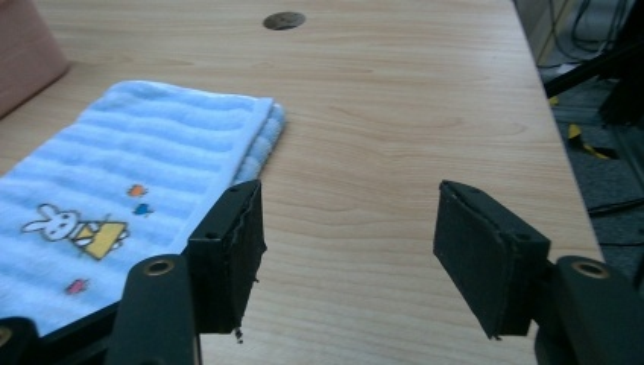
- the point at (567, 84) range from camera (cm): 102
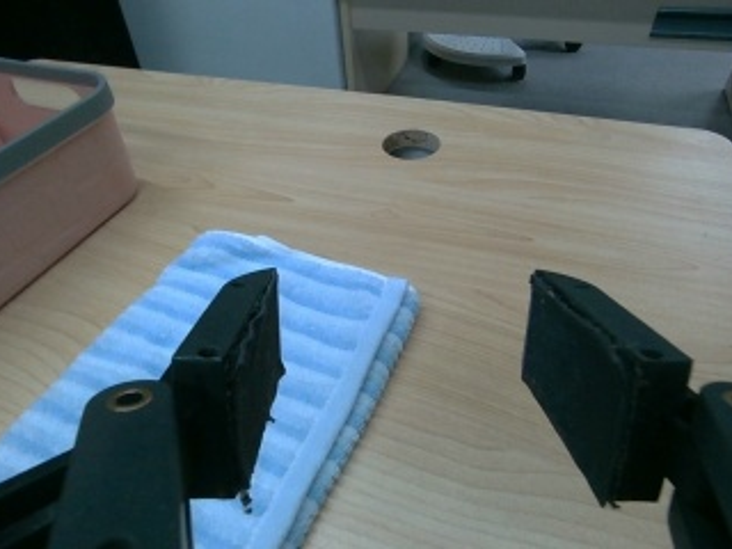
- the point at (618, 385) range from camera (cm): 7
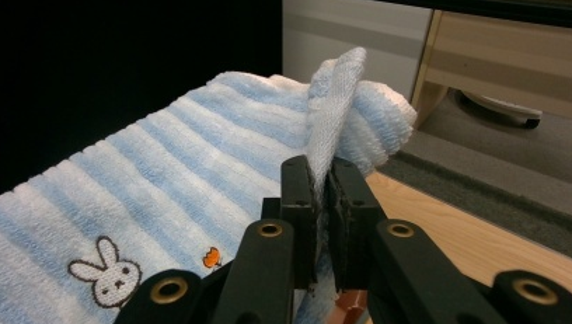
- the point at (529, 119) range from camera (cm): 148
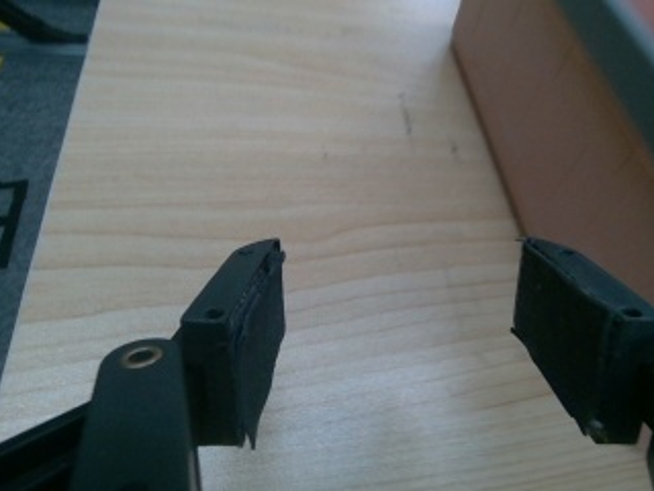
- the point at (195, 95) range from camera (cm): 21
